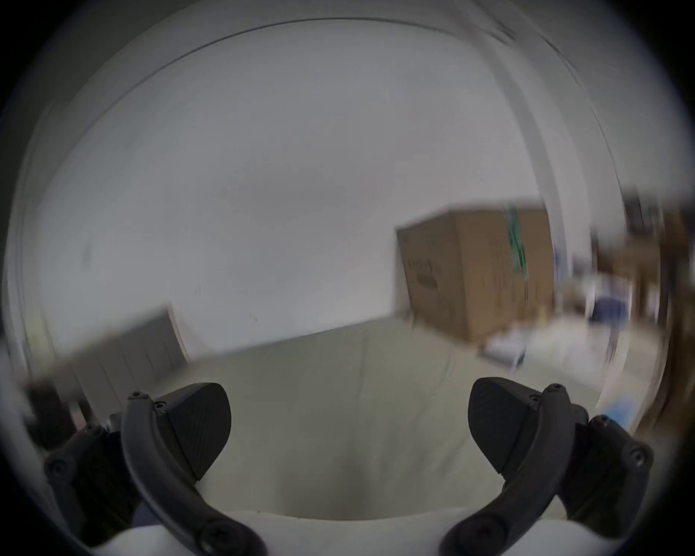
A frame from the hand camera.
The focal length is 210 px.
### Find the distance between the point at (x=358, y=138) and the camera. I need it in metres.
1.129m

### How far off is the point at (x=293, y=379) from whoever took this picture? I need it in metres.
0.716m

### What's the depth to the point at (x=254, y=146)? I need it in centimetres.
107.1cm

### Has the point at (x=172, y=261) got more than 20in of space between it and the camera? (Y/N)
Y

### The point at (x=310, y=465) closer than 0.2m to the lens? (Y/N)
N

